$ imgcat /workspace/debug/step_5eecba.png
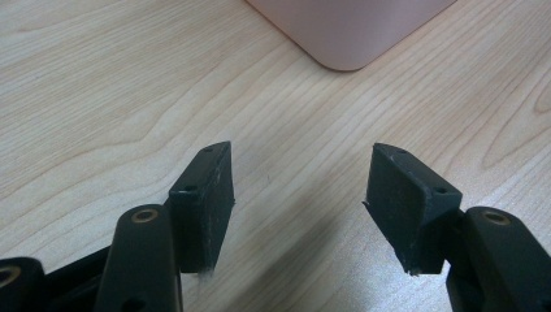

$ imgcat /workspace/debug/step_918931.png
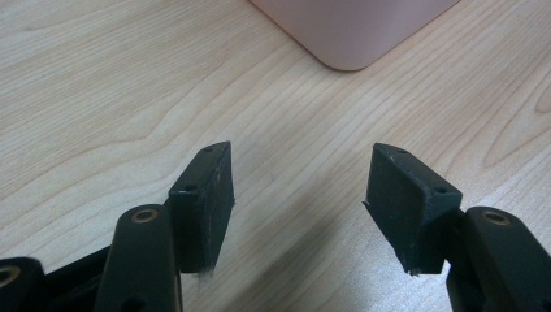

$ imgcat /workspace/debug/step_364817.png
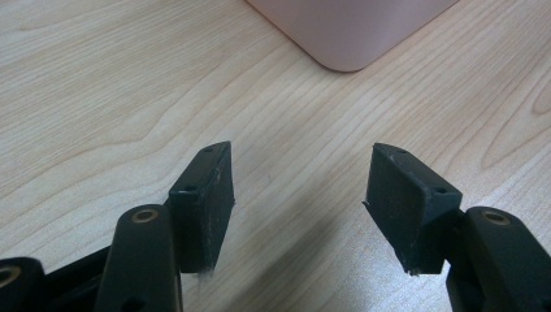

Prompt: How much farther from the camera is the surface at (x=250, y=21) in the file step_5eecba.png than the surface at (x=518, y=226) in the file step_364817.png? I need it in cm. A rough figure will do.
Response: 11

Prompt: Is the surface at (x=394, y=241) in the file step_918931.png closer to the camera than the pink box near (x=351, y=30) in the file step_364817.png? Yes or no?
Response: Yes

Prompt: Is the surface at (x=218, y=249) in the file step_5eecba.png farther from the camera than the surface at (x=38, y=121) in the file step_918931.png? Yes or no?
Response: No

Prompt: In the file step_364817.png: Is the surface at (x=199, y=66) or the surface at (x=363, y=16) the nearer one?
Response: surface at (x=363, y=16)

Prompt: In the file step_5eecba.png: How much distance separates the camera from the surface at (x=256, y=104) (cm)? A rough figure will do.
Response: 15

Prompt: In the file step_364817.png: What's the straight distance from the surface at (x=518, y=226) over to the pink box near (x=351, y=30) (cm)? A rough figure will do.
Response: 10

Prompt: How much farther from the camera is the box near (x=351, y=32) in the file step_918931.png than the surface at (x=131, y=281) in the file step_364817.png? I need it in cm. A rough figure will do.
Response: 8

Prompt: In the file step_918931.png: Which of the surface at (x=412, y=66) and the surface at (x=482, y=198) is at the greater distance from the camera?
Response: surface at (x=412, y=66)

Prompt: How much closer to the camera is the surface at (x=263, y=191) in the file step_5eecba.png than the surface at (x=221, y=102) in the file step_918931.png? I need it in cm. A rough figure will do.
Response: 2

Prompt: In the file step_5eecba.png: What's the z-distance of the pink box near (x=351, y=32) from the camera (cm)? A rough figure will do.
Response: 13

